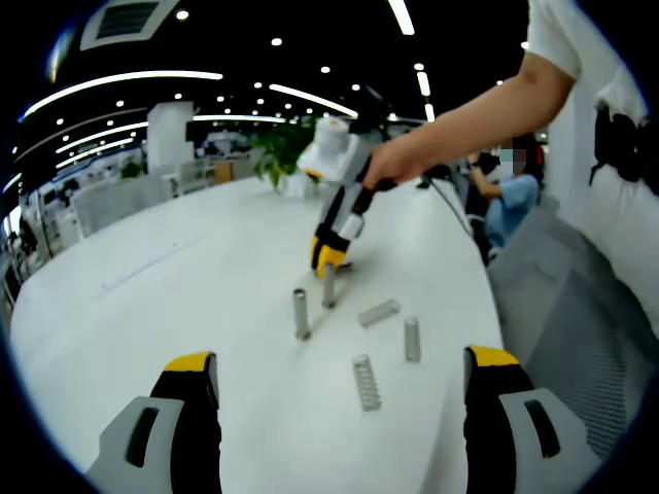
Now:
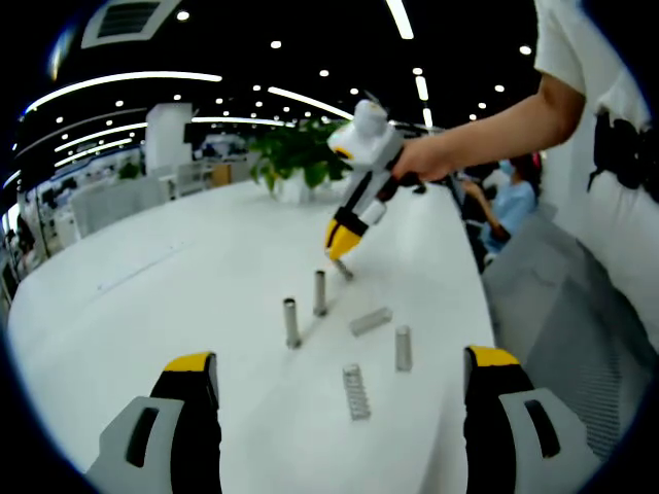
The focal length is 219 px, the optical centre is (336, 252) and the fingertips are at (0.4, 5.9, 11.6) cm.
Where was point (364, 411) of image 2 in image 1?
[375, 401]
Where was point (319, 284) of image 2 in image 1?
[328, 276]
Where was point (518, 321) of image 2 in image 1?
[522, 316]
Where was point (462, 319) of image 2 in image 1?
[468, 312]
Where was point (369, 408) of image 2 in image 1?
[379, 398]
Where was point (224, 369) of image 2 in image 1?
[226, 368]
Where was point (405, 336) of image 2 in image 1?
[413, 327]
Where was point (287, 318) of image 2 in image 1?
[297, 309]
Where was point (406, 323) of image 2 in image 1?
[414, 315]
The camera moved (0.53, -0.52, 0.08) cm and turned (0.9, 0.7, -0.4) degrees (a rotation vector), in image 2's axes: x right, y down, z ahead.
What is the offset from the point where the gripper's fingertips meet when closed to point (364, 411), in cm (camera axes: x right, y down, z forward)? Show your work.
In image 1: (375, 401)
Lens distortion: too large to triangulate
Depth ~ 14.4 cm
Right of the camera ~ 2.3 cm
Down from the camera ~ 13.1 cm
From the fingertips = (right, down, depth) - fingertips = (2.3, 13.1, 14.4) - (0.4, 5.9, 11.6) = (1.9, 7.2, 2.8) cm
Would closing now pinch that exact spot? no
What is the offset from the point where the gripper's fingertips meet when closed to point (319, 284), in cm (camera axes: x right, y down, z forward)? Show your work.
In image 1: (328, 276)
Lens distortion: small
Corrected for the turn = (328, 276) rotated by (-0.9, -0.7, 0.4) degrees = (325, 279)
Shift in x = 325 - 319 = 6 px, too small to triangulate
Depth ~ 23.5 cm
Right of the camera = (x - centre x) * depth / focal length = (319 - 336) * 23.5 / 219 = -1.8 cm
Down from the camera = (y - centre y) * depth / focal length = (284 - 252) * 23.5 / 219 = 3.4 cm
From the fingertips = (right, down, depth) - fingertips = (-1.8, 3.4, 23.5) - (0.4, 5.9, 11.6) = (-2.2, -2.5, 11.9) cm
Would closing now pinch that exact spot? no
